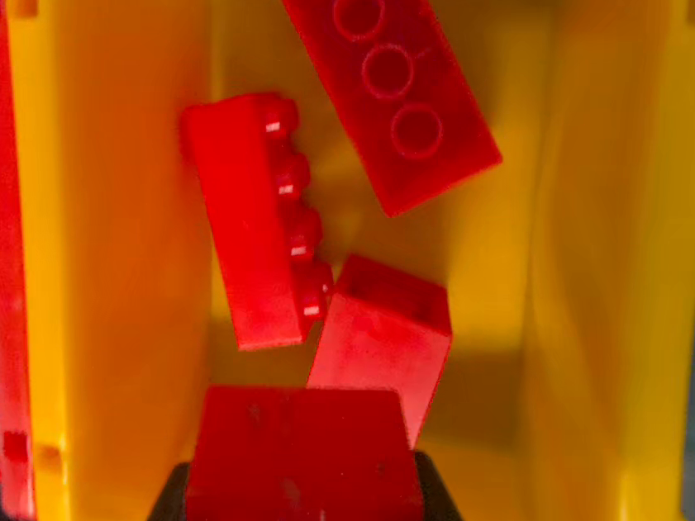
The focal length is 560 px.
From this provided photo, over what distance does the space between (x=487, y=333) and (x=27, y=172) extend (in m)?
0.13

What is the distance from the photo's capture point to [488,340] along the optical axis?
17.7cm

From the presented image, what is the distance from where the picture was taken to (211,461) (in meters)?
0.07

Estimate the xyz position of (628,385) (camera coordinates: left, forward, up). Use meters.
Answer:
(-0.044, 0.101, -0.018)

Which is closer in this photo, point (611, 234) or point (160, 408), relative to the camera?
point (611, 234)

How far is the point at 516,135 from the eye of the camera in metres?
0.16

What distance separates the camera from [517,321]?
0.17 meters

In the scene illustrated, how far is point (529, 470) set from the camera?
0.17 m

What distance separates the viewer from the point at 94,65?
0.10 m

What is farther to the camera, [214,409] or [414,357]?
[414,357]

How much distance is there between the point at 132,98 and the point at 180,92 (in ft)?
0.08

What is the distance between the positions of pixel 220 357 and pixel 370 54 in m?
0.11

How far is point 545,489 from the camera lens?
0.15 metres

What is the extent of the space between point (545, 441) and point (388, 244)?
61 mm

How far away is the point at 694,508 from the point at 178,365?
154 millimetres

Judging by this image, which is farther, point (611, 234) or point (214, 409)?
point (611, 234)

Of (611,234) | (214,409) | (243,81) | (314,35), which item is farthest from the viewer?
(243,81)

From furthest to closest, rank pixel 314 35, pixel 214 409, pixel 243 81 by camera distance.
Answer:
pixel 243 81
pixel 314 35
pixel 214 409

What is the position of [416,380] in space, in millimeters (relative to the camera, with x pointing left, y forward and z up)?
(-16, 148, -27)

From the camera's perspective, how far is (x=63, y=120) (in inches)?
3.76

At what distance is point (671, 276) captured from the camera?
9.2 centimetres

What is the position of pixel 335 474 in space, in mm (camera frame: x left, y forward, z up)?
(2, 77, -25)

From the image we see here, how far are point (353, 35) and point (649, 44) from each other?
6.6 cm
